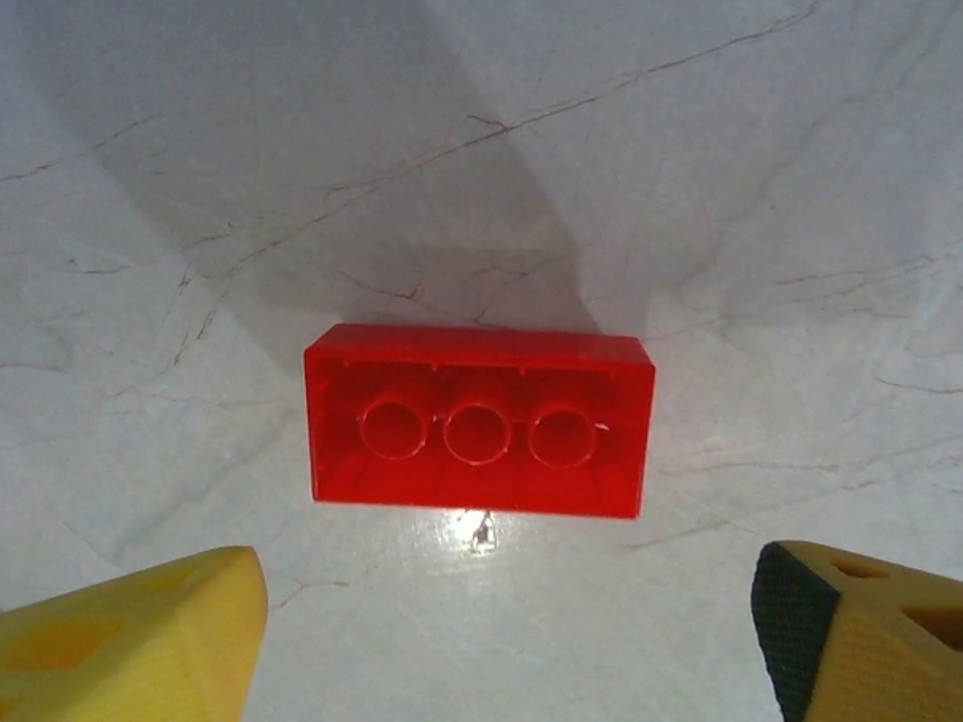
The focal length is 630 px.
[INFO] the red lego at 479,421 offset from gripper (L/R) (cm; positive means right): -0.5
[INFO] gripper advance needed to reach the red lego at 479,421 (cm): 3.1
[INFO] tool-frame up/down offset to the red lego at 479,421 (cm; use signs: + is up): 0.7
